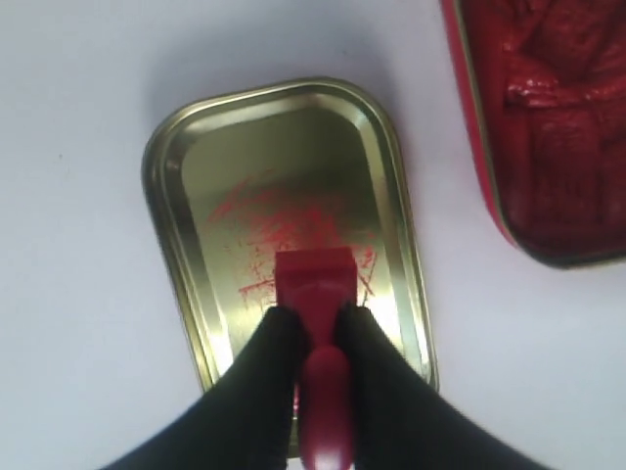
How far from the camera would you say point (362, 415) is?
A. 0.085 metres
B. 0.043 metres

A. 0.085 metres

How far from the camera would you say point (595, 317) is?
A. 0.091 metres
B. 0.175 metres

B. 0.175 metres

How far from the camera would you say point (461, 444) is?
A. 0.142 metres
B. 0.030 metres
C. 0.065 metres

C. 0.065 metres

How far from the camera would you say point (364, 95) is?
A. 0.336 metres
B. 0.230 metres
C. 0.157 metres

C. 0.157 metres

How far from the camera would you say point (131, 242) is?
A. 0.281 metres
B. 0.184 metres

B. 0.184 metres

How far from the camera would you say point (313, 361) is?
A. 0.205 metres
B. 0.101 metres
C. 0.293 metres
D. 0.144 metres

B. 0.101 metres

